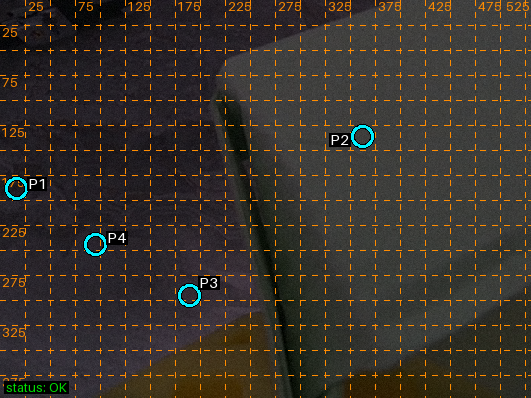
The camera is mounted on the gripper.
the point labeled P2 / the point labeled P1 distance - 23.3 cm.
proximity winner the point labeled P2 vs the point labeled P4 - The point labeled P2.
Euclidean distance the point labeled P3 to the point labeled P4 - 5.2 cm.
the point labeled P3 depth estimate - 24.0 cm.
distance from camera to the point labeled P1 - 26.3 cm.
